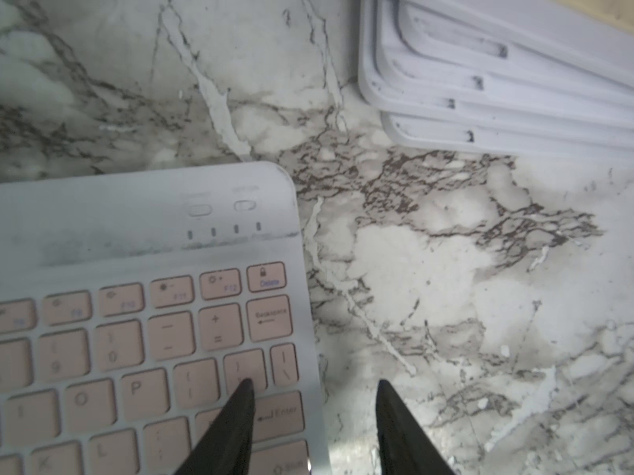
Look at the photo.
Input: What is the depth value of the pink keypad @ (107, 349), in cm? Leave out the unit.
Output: 8.4
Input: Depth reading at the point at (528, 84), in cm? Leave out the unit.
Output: 11.0
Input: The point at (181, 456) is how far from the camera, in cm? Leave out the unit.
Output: 8.6
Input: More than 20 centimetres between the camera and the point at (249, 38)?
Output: nope
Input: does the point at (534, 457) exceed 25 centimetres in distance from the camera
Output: nope
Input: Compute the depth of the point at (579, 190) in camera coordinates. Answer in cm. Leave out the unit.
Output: 12.6
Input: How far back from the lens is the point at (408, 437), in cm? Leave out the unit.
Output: 6.6
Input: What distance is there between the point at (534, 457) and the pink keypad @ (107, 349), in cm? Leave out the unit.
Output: 17.4
